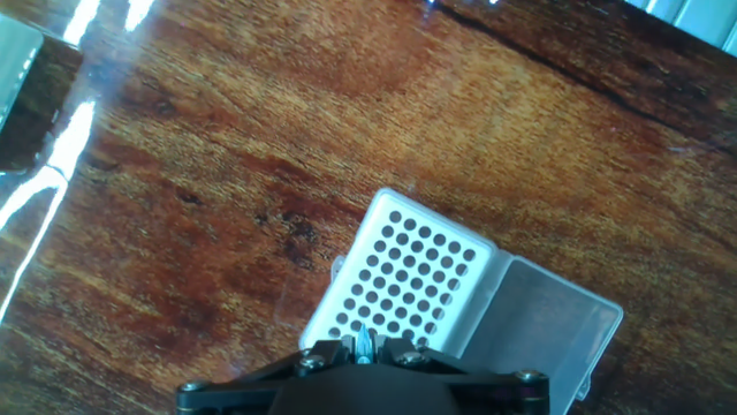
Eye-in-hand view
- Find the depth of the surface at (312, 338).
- 33.5 cm
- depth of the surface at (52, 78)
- 39.3 cm
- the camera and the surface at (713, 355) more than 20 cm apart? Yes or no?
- yes
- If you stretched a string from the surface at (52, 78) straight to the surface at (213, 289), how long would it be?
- 20.0 cm
